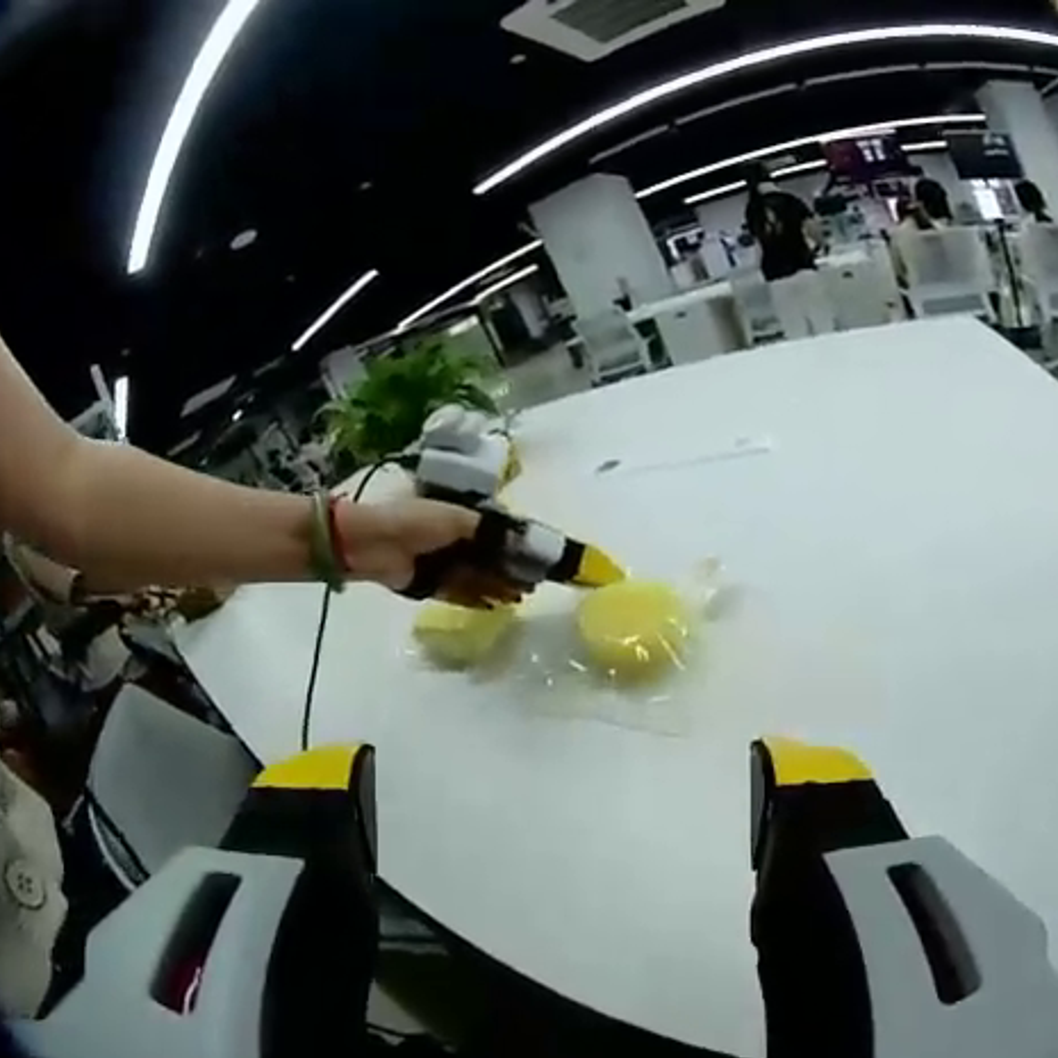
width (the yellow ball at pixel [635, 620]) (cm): 7.6
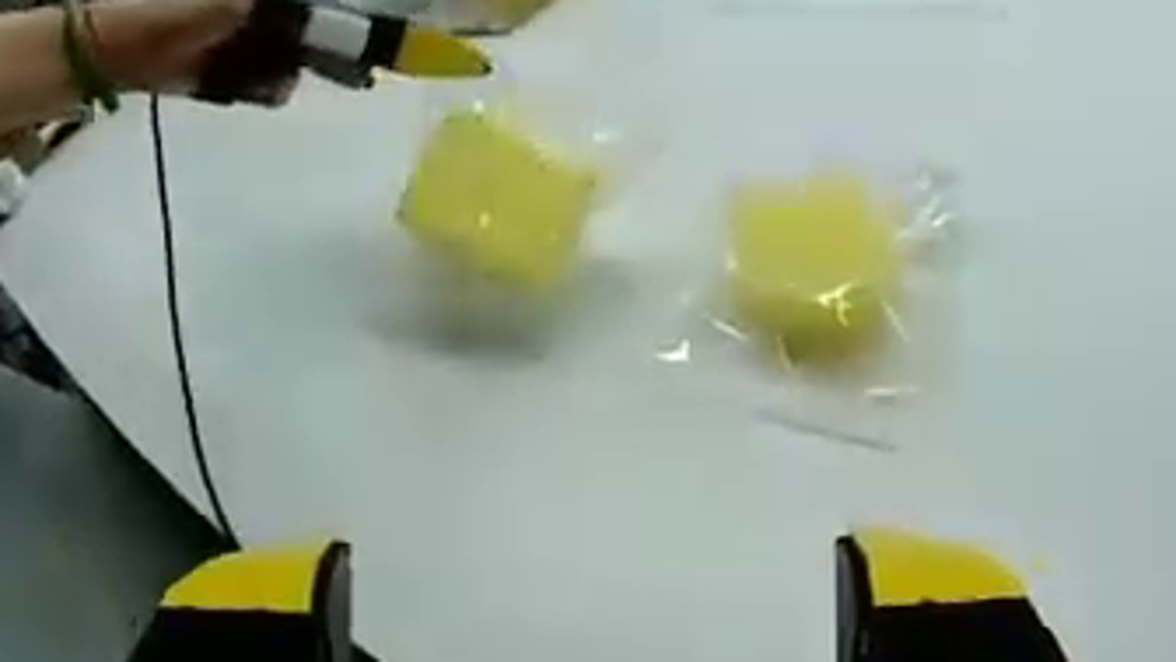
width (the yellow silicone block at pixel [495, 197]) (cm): 9.7
